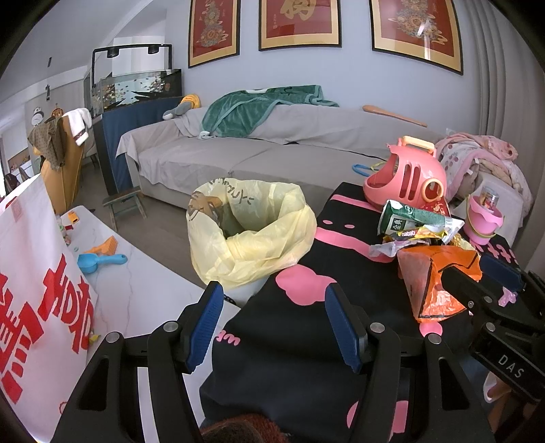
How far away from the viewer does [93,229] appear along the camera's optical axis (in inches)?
22.50

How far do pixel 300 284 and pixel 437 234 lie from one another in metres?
0.230

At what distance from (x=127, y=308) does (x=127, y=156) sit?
1646mm

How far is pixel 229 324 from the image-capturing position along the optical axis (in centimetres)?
23.1

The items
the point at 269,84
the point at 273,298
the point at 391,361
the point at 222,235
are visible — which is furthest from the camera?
the point at 269,84

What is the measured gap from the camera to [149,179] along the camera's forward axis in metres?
1.383

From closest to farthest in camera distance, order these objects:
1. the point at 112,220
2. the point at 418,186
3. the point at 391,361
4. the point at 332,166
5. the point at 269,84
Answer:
the point at 391,361, the point at 418,186, the point at 332,166, the point at 112,220, the point at 269,84

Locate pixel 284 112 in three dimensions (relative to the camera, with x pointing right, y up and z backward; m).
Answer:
(0.077, 0.826, -1.304)

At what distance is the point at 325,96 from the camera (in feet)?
4.230

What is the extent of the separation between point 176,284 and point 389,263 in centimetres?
41.7

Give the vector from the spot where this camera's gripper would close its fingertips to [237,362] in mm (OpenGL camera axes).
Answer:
(-37, -103, -54)

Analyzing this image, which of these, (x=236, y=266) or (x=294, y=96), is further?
(x=294, y=96)

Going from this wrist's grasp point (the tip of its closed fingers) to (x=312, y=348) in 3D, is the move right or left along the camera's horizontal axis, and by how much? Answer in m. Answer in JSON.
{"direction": "right", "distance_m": 0.043}

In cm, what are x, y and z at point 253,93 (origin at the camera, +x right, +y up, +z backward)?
(-16.4, 111.4, -144.4)

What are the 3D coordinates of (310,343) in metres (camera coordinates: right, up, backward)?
(0.041, -0.126, -0.207)

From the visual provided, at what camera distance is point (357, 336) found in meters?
0.068

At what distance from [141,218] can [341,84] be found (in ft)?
5.838

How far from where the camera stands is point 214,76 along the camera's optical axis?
1.595 meters

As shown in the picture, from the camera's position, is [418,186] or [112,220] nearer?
[418,186]

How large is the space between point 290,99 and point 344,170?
0.844 metres

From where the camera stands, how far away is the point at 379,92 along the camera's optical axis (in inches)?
42.50

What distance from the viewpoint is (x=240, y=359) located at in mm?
187

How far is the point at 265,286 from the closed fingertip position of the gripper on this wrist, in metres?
0.166

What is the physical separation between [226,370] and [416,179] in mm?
472

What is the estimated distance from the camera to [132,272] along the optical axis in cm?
42.2

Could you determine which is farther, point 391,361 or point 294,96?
point 294,96

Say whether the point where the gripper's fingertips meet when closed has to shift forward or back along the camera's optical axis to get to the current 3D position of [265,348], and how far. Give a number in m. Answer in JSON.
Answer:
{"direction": "forward", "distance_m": 0.070}
